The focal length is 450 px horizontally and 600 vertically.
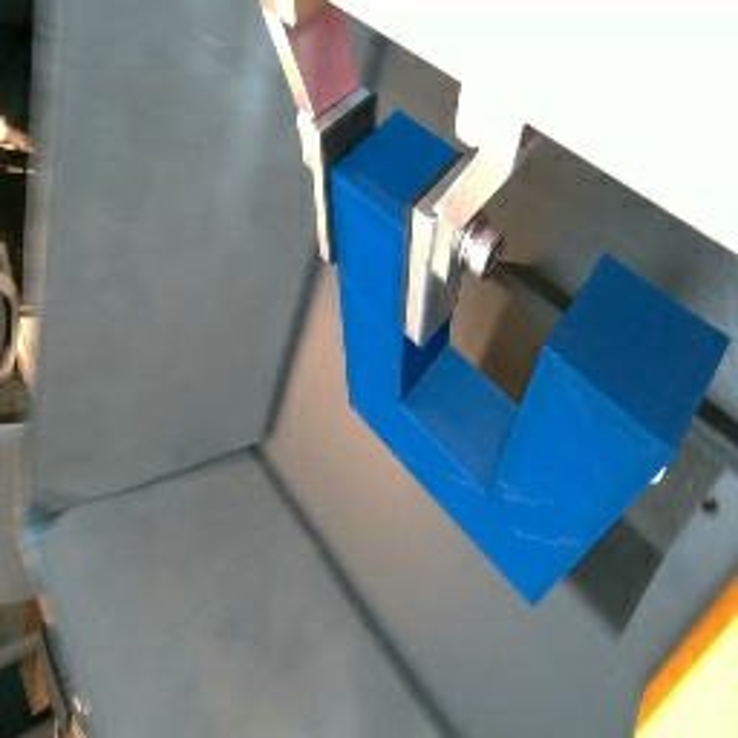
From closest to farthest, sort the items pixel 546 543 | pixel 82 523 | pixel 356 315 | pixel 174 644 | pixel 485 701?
1. pixel 546 543
2. pixel 356 315
3. pixel 485 701
4. pixel 174 644
5. pixel 82 523

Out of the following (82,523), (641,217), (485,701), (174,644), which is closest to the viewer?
(641,217)

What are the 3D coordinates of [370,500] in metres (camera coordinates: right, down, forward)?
(0.007, 0.076, 0.345)

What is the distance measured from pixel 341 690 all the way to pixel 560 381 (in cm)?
29.8

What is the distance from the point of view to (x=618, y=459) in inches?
3.87

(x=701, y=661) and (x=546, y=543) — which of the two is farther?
(x=701, y=661)

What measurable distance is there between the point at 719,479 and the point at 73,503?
0.509 metres

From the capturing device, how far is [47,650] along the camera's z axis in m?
1.287

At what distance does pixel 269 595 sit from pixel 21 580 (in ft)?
4.619

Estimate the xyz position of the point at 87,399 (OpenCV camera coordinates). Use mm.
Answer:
(-243, 21, 398)

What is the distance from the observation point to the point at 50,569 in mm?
412

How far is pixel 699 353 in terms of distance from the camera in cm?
9.8

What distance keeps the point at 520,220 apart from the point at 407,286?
160 millimetres

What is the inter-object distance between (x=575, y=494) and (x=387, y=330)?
0.065 metres

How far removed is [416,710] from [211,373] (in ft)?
0.840

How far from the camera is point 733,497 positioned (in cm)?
20.7

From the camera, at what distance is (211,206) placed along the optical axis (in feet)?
1.109

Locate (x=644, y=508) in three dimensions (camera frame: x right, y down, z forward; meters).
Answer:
(0.143, 0.053, 0.225)

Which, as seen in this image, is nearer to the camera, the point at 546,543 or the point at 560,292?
the point at 546,543

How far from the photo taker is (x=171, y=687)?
0.353 metres

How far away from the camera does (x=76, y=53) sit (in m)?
0.303

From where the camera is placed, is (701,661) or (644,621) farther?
(644,621)

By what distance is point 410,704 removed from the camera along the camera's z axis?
32.2 cm
